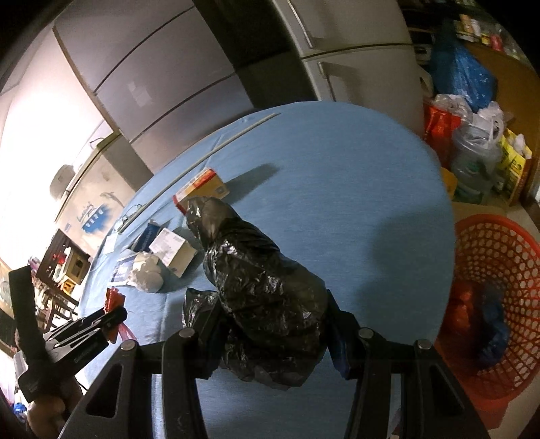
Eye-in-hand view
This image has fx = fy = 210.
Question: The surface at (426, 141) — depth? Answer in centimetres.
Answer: approx. 73.5cm

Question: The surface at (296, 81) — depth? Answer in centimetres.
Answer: approx. 105.1cm

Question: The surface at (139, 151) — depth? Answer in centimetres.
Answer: approx. 73.2cm

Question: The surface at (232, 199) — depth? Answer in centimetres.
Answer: approx. 30.7cm

